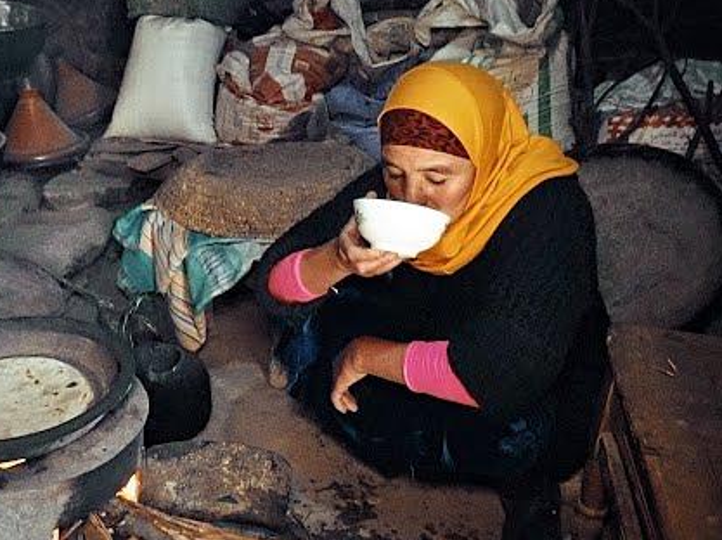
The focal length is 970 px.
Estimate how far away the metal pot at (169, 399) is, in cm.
347.5
